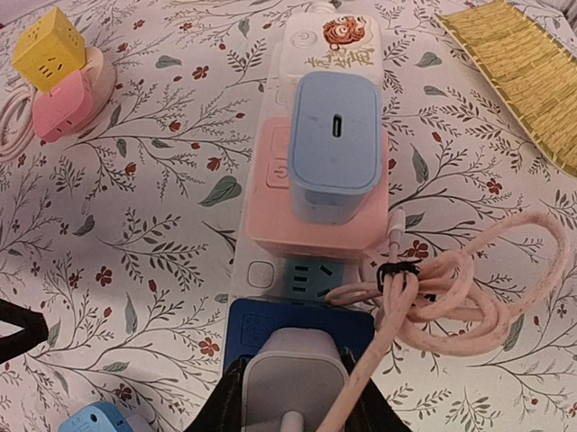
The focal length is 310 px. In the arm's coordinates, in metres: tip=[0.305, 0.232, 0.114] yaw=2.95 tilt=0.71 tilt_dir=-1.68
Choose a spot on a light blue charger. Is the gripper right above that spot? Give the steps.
Light blue charger: pixel (335, 145)
Where the gripper would land: (294, 371)
Gap right in the image ~ 0.015 m
Gap up in the image ~ 0.067 m
Image right, in the arm's axes = (cos(yaw), sin(yaw)) = (cos(2.95), sin(2.95)) = (-0.982, 0.190)
Image up, in the arm's axes = (-sin(yaw), cos(yaw)) = (-0.190, -0.982)
Move = gap right * image right + gap up * image up = 0.015 * (-0.982, 0.190) + 0.067 * (-0.190, -0.982) = (-0.027, -0.063) m
Goal = tip + move = (0.305, 0.232) + (-0.027, -0.063) = (0.278, 0.169) m
Length of the move = sqrt((-0.027)**2 + (-0.063)**2) = 0.069 m
Lined up (within 0.02 m)? 0.069 >= 0.02, so no
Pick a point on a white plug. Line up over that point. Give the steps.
White plug: pixel (293, 379)
Where the gripper would land: (294, 371)
Gap right in the image ~ 0.001 m
Gap up in the image ~ 0.004 m
Image right, in the arm's axes = (cos(yaw), sin(yaw)) = (cos(2.95), sin(2.95)) = (-0.982, 0.190)
Image up, in the arm's axes = (-sin(yaw), cos(yaw)) = (-0.190, -0.982)
Move = gap right * image right + gap up * image up = 0.001 * (-0.982, 0.190) + 0.004 * (-0.190, -0.982) = (-0.002, -0.004) m
Goal = tip + move = (0.305, 0.232) + (-0.002, -0.004) = (0.303, 0.228) m
Length of the move = sqrt((-0.002)**2 + (-0.004)**2) = 0.004 m
Lined up already (within 0.02 m)? 0.004 < 0.02, so yes
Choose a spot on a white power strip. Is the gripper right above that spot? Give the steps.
White power strip: pixel (262, 271)
Where the gripper would land: (294, 371)
Gap right in the image ~ -0.023 m
Gap up in the image ~ 0.040 m
Image right, in the arm's axes = (cos(yaw), sin(yaw)) = (cos(2.95), sin(2.95)) = (-0.982, 0.190)
Image up, in the arm's axes = (-sin(yaw), cos(yaw)) = (-0.190, -0.982)
Move = gap right * image right + gap up * image up = -0.023 * (-0.982, 0.190) + 0.040 * (-0.190, -0.982) = (0.015, -0.044) m
Goal = tip + move = (0.305, 0.232) + (0.015, -0.044) = (0.320, 0.188) m
Length of the move = sqrt(0.015**2 + (-0.044)**2) = 0.046 m
Lined up (within 0.02 m)? 0.046 >= 0.02, so no
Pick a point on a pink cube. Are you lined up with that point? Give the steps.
Pink cube: pixel (315, 226)
Where the gripper would land: (294, 371)
Gap right in the image ~ 0.008 m
Gap up in the image ~ 0.053 m
Image right, in the arm's axes = (cos(yaw), sin(yaw)) = (cos(2.95), sin(2.95)) = (-0.982, 0.190)
Image up, in the arm's axes = (-sin(yaw), cos(yaw)) = (-0.190, -0.982)
Move = gap right * image right + gap up * image up = 0.008 * (-0.982, 0.190) + 0.053 * (-0.190, -0.982) = (-0.018, -0.051) m
Goal = tip + move = (0.305, 0.232) + (-0.018, -0.051) = (0.287, 0.181) m
Length of the move = sqrt((-0.018)**2 + (-0.051)**2) = 0.054 m
Lined up (within 0.02 m)? 0.054 >= 0.02, so no
